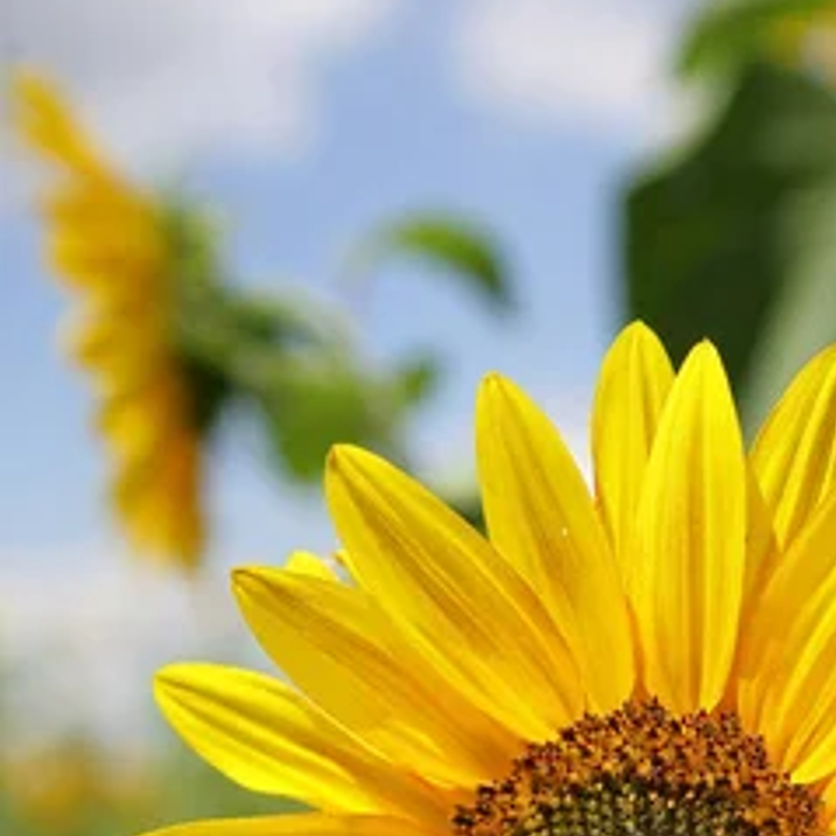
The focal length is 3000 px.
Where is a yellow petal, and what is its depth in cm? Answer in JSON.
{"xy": [694, 540], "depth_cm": 37.9}
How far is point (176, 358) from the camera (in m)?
0.673
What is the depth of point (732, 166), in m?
0.609
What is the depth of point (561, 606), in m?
0.394
